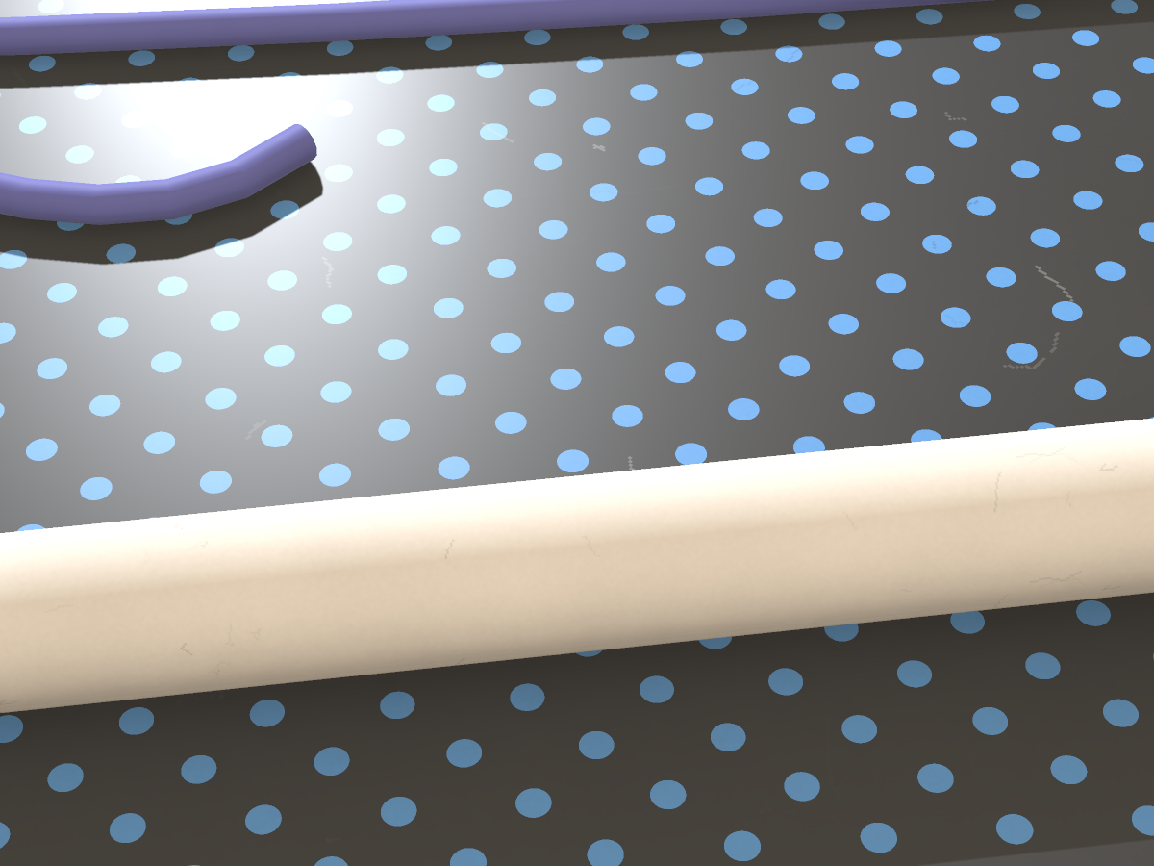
In this picture, how far from the camera is the point at (105, 310)? Measure in cm. approximately 40.5 cm
In this picture, how far from the camera is the point at (1033, 19)? Measure in cm. approximately 45.6 cm
In this picture, how far from the camera is the point at (8, 660)? Measure in cm. approximately 32.9 cm
In this picture, how far from the camera is the point at (28, 196)? Measure in cm. approximately 41.7 cm
In this picture, how far from the camera is the point at (1044, 514)? Measure in cm. approximately 33.8 cm
